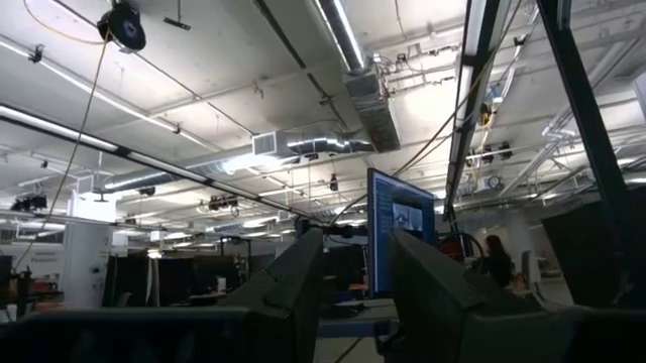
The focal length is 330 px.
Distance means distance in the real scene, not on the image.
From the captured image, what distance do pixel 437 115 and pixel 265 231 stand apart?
113.42 inches

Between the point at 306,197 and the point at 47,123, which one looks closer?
the point at 47,123

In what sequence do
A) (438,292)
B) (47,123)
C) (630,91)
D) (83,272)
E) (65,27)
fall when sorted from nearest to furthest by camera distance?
(438,292), (65,27), (47,123), (630,91), (83,272)

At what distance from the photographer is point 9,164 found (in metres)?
3.761

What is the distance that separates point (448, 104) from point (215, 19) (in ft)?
7.509

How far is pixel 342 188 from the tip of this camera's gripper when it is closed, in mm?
4869

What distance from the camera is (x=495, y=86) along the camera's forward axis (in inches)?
124.36

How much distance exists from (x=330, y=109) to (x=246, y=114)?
843mm

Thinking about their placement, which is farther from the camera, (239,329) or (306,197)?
(306,197)

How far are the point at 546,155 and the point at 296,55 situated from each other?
3506 millimetres

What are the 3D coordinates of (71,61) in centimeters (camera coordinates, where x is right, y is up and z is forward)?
(-191.6, 93.3, 243.3)

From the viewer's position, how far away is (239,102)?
3.095m

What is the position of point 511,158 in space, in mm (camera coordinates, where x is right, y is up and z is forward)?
(2511, 353, 4399)

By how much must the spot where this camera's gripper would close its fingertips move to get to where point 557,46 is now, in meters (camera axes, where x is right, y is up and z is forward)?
(0.497, 0.321, 0.598)

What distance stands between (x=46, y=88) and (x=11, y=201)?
8.386 ft

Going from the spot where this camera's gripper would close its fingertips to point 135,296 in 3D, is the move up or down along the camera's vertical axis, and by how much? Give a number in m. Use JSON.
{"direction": "down", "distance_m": 1.141}

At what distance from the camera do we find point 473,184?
4.481 m

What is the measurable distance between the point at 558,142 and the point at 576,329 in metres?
4.856

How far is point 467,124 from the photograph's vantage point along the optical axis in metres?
2.584

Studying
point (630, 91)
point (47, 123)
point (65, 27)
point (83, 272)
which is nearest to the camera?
point (65, 27)

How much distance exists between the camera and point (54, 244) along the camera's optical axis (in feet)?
13.254

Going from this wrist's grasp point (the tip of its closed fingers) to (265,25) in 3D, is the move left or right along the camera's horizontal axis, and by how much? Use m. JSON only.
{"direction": "left", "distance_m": 0.435}

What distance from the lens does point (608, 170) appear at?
62.5cm

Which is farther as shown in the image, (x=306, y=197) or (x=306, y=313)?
(x=306, y=197)

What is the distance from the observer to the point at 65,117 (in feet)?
9.837

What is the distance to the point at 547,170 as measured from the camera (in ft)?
14.284

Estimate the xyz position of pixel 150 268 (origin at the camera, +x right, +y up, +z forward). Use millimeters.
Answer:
(-1883, -905, 3498)
